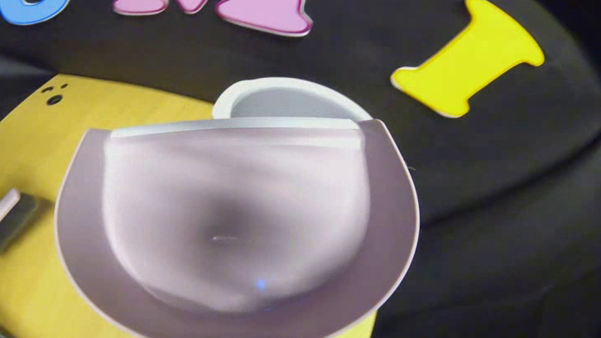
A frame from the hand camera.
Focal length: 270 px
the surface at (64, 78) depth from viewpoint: 523 millimeters
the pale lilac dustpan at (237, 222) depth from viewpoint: 156 millimeters
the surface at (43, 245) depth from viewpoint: 283 millimeters
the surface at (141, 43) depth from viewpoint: 410 millimeters
